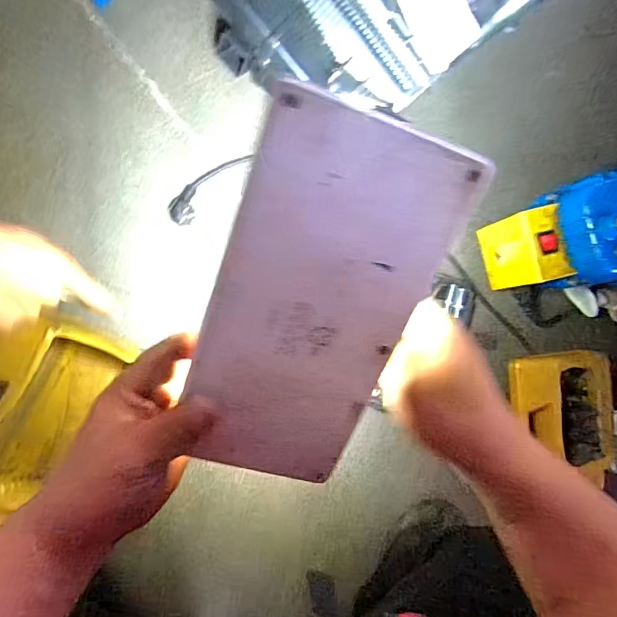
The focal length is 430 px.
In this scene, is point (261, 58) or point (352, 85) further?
point (261, 58)

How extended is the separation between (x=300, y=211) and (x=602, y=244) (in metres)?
0.559

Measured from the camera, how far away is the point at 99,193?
2.156 feet

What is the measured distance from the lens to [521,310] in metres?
0.734

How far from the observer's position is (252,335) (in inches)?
8.72

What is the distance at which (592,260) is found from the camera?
1.968 ft

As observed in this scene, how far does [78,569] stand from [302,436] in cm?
15.3

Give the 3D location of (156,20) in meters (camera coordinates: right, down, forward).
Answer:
(-0.240, -0.455, 0.687)

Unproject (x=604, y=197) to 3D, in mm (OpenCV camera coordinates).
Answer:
(404, -151, 593)

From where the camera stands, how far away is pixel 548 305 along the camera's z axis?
80.0 centimetres

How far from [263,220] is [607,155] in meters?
0.969

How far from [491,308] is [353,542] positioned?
0.453 m

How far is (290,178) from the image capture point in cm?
18.9

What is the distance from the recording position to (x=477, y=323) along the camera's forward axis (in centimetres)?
77.9

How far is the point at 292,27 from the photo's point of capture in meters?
0.492

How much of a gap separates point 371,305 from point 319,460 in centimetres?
10.8

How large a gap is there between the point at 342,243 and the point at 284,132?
0.055m

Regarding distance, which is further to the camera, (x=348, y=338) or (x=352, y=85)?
(x=352, y=85)

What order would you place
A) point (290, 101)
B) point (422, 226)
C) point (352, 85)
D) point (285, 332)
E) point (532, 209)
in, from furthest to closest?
point (532, 209) > point (352, 85) > point (285, 332) > point (422, 226) > point (290, 101)

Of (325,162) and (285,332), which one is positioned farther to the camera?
(285,332)

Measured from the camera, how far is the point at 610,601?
0.251 meters

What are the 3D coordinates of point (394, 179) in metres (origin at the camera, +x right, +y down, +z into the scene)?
(0.038, -0.057, 0.190)

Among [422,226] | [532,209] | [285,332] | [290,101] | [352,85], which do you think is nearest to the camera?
[290,101]
